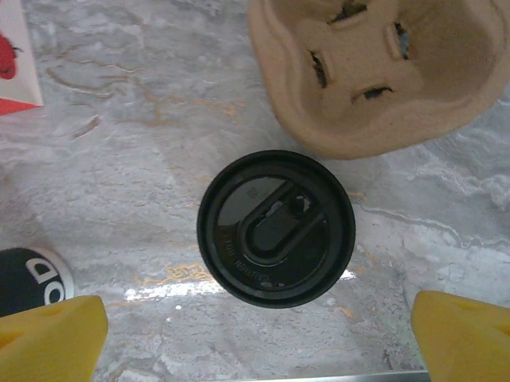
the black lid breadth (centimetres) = 9
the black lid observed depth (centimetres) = 17
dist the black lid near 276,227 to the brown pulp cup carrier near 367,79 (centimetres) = 10
